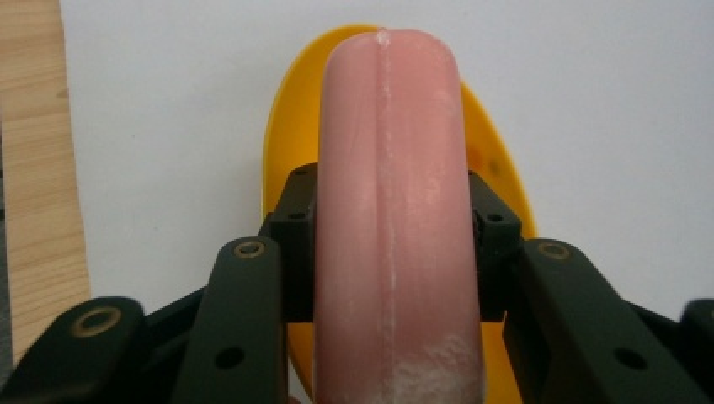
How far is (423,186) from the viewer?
3.00 inches

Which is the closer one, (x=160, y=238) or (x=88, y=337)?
(x=88, y=337)

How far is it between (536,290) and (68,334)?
0.08 m

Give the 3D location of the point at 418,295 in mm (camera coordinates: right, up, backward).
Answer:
(12, -18, -70)

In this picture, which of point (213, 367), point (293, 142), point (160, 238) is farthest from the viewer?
point (160, 238)

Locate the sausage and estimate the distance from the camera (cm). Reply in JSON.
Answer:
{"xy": [391, 209], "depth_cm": 7.4}

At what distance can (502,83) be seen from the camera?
178 mm

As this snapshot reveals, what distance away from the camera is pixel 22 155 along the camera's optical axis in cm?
17.3

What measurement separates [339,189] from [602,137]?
156 millimetres

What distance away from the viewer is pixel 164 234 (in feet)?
0.48

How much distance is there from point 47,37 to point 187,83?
97mm

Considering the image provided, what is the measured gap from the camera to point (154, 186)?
0.492ft

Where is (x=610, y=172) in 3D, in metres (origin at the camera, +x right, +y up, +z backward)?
(0.118, 0.014, -0.169)

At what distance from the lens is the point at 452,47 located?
7.13 inches

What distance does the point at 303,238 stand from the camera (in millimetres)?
80

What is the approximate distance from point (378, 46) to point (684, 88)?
0.19 meters

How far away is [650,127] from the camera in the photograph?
0.18 m

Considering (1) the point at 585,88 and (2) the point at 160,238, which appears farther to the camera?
(1) the point at 585,88
